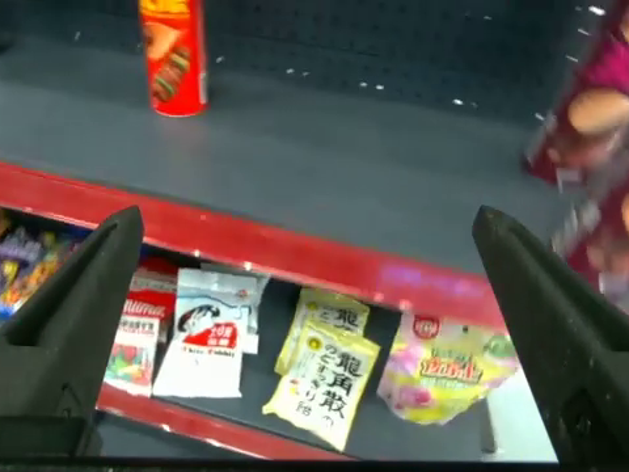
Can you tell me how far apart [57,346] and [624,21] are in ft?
1.523

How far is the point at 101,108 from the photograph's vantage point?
47.8 centimetres

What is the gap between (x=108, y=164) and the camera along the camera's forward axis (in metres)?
0.389

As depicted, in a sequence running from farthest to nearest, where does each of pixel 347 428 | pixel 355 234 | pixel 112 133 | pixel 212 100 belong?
1. pixel 347 428
2. pixel 212 100
3. pixel 112 133
4. pixel 355 234

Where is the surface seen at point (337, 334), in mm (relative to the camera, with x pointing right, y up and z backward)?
(39, -174, -760)

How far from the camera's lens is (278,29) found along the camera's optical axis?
0.560 meters

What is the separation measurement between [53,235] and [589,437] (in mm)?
944

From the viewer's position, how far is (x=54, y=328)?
7.8cm

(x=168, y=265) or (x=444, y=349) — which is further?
(x=168, y=265)

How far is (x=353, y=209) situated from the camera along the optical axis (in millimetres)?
392

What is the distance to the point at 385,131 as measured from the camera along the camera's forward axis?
514 millimetres

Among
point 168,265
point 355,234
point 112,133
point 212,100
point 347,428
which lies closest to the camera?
point 355,234

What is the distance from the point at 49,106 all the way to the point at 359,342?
0.587 metres

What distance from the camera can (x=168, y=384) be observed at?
25.99 inches

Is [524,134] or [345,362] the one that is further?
[345,362]

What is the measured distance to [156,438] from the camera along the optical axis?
937 mm

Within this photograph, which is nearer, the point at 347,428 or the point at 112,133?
the point at 112,133

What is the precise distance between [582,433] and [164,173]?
1.223ft

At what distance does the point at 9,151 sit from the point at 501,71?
21.58 inches

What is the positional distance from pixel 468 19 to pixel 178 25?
0.327 meters

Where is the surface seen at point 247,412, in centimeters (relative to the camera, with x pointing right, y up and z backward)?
(-10.4, -27.4, -66.0)

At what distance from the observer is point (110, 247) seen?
0.328ft

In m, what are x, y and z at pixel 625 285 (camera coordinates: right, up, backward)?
(0.231, -0.037, -0.346)
